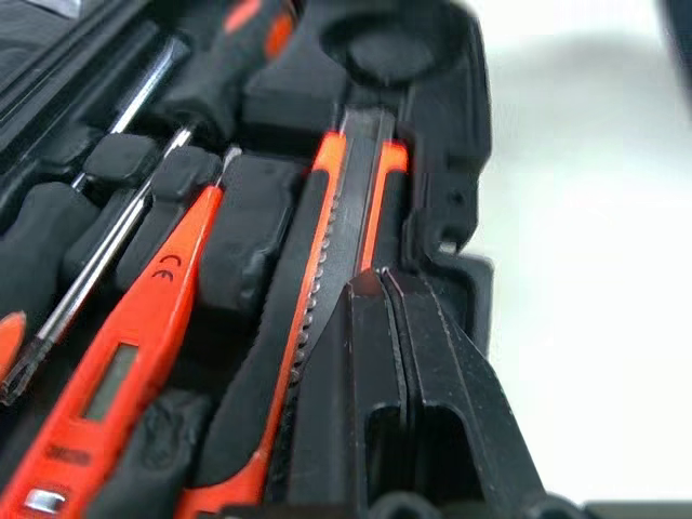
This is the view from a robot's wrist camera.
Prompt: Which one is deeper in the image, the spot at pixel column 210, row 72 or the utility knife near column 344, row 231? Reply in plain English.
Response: The spot at pixel column 210, row 72, I'd say.

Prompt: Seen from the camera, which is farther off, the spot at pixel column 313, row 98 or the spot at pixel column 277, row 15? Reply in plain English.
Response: The spot at pixel column 277, row 15 is the farther one.

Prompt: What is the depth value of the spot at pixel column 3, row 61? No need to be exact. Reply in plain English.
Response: 6 in or so.

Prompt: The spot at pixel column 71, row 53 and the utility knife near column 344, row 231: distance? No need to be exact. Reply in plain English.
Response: The distance is about 5 in.

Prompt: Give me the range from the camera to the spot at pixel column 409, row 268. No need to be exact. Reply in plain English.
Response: Its depth is about 4 in.

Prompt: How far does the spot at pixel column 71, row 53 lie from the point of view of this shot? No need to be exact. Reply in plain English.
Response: I'd say 6 in.

